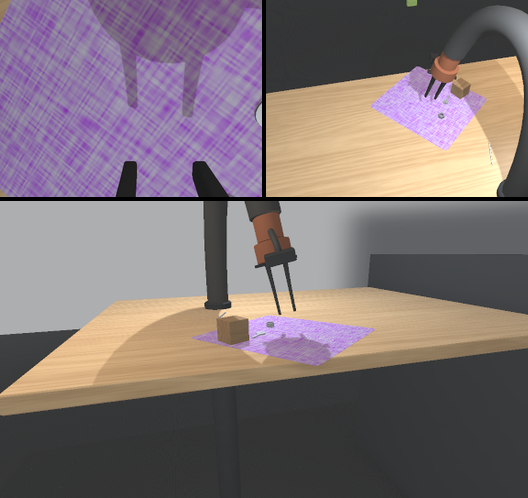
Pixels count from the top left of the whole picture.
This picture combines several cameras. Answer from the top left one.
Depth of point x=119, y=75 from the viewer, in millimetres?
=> 159 mm from the camera.
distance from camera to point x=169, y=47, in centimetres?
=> 15 cm or so.
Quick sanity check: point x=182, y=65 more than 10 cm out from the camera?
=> Yep.
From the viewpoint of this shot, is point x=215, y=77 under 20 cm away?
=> Yep.
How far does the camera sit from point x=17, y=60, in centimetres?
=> 18 cm, roughly.
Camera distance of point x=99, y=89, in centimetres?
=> 16 cm, roughly.
